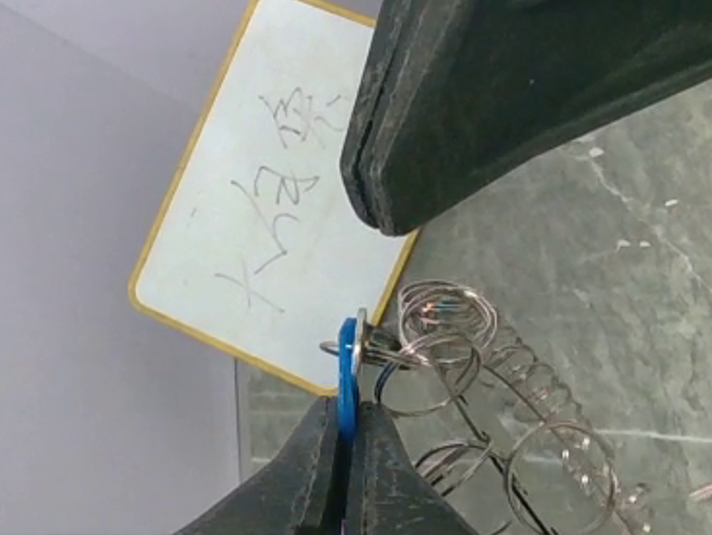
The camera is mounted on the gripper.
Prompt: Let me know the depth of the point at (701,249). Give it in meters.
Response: Somewhere near 0.476m.

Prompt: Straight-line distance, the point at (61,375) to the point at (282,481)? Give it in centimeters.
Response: roughly 58.9cm

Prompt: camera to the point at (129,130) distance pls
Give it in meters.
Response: Somewhere near 0.782m.

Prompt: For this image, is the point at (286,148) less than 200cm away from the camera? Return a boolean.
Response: true

